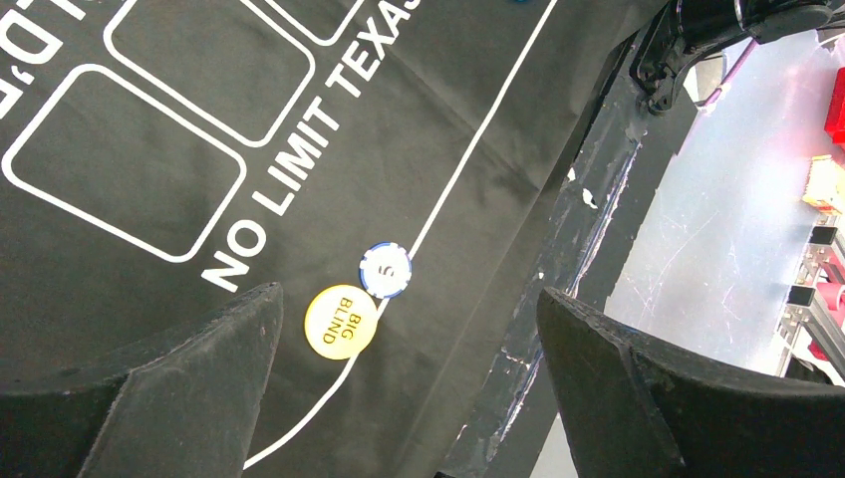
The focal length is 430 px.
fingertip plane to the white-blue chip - 103 millimeters
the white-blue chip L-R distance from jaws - left by 18 millimeters
